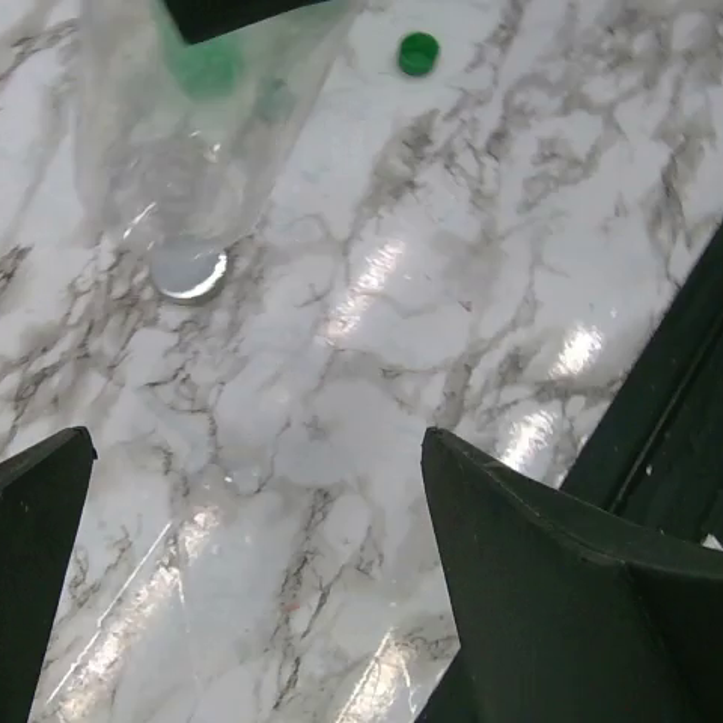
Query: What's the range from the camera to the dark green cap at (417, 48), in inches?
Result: 17.0
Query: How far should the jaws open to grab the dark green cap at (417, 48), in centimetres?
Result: 2.9
